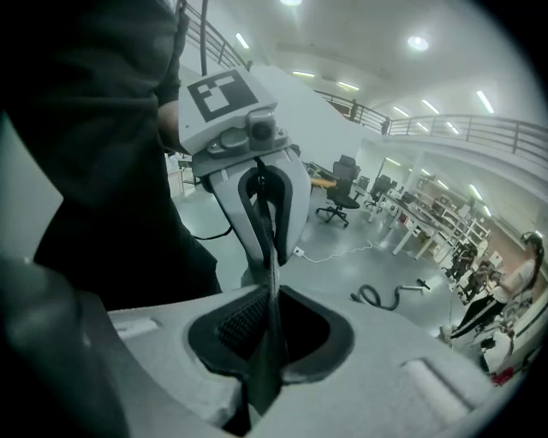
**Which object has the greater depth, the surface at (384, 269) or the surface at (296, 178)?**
The surface at (384, 269)

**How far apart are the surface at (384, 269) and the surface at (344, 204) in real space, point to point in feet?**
About 3.7 ft

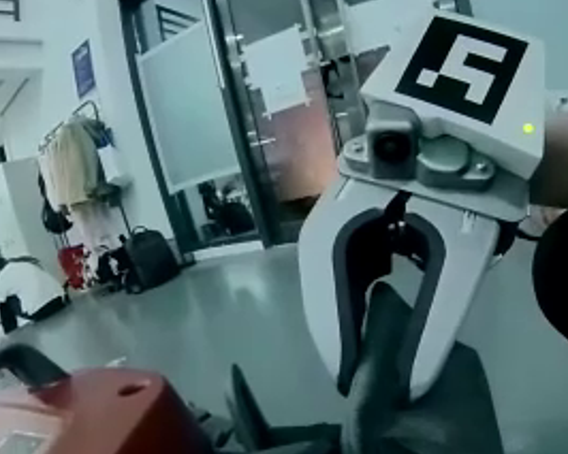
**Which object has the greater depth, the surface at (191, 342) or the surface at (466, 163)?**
The surface at (191, 342)

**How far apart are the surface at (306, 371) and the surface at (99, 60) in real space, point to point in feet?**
About 9.6 ft

